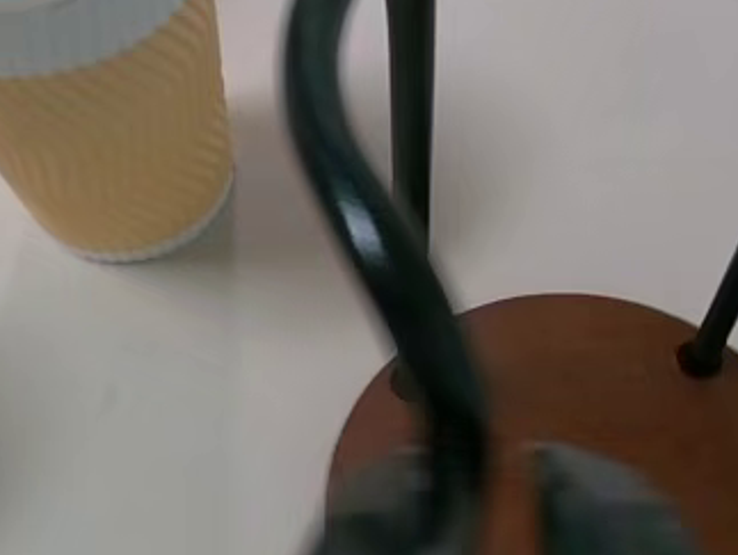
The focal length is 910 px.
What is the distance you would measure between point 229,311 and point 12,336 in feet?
0.176

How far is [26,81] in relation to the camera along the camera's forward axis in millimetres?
178

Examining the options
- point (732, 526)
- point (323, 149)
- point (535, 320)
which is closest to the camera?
point (323, 149)

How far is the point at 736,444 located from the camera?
189 mm

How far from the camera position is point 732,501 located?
182 mm

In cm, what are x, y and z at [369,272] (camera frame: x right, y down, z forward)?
(0.0, 0.0, 7.1)

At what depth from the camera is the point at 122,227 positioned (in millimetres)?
221

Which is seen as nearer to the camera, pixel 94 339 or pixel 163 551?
pixel 163 551

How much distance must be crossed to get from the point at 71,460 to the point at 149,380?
0.026m

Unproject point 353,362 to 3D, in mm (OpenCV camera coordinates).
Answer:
(-4, 20, 213)

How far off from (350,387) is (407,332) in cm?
13.8

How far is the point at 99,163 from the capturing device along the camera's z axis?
201mm

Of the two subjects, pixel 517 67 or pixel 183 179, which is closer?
pixel 183 179

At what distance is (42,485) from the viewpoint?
199 millimetres

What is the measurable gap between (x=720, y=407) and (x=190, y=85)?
0.443 ft

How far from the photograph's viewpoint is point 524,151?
0.249 m

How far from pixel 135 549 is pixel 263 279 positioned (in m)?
0.074

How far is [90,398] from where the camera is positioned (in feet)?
0.692

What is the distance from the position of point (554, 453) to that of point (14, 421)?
157 mm

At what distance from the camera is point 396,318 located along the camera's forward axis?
0.238 feet

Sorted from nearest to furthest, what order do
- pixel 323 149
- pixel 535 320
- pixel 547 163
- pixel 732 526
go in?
pixel 323 149 → pixel 732 526 → pixel 535 320 → pixel 547 163

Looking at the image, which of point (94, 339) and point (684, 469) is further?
point (94, 339)

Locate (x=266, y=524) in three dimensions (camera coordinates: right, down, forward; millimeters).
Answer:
(-22, 53, 190)
